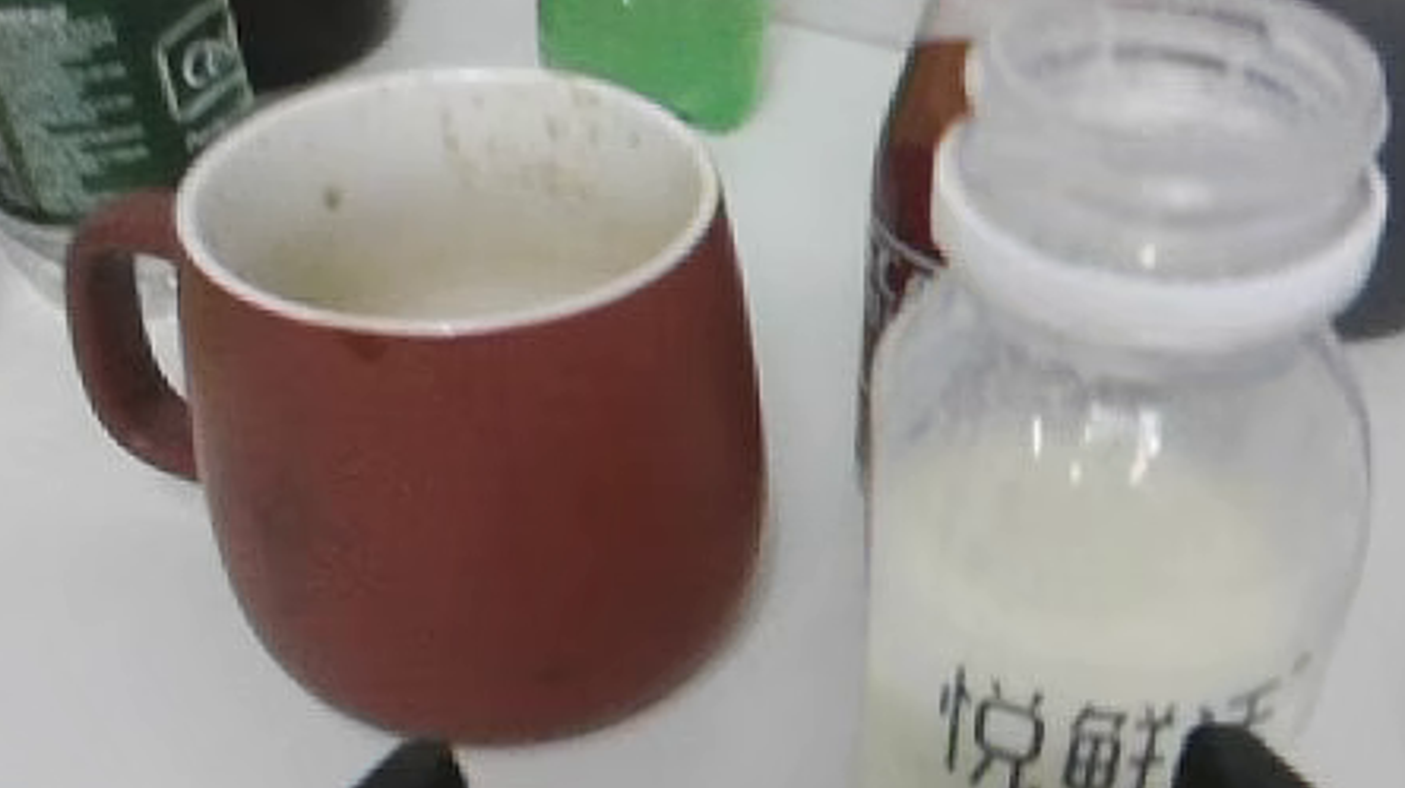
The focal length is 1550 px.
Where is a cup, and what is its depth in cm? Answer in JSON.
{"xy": [463, 425], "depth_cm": 20.6}
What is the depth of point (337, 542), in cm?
21.8
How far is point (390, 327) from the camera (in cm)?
19.9
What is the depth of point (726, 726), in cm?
25.3
